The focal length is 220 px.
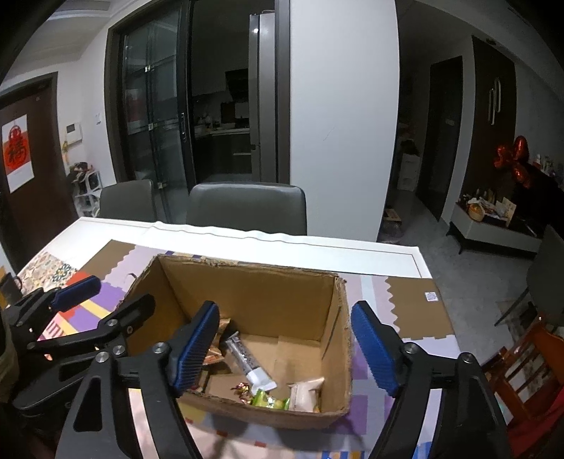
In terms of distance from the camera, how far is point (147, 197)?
2.476 feet

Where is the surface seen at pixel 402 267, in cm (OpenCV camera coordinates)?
(28.6, 8.6, 45.6)

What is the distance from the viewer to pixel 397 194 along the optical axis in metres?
2.863

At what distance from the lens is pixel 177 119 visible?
1.319 m

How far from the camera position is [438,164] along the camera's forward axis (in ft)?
7.300

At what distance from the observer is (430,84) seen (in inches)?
80.70

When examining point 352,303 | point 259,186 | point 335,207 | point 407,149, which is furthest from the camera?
point 407,149

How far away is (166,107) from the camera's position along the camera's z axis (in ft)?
4.186

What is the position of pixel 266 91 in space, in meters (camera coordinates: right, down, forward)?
(-0.096, -0.866, 1.171)

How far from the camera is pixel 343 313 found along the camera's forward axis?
0.183 m

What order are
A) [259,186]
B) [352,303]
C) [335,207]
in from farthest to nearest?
[335,207]
[259,186]
[352,303]

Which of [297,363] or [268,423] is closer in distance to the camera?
[268,423]

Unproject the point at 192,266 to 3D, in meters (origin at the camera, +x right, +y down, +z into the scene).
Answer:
(-0.109, 0.044, 0.248)

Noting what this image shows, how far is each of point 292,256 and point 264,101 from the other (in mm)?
1148

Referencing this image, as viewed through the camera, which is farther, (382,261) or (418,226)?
(418,226)

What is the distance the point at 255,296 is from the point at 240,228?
0.390 m

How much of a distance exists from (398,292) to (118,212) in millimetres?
1043

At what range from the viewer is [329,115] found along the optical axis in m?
1.052

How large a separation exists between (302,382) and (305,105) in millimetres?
1197

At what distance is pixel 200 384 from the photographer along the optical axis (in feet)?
0.759

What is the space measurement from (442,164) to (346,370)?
294.1 centimetres

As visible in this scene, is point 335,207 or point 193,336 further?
point 335,207

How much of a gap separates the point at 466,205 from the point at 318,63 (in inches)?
72.42
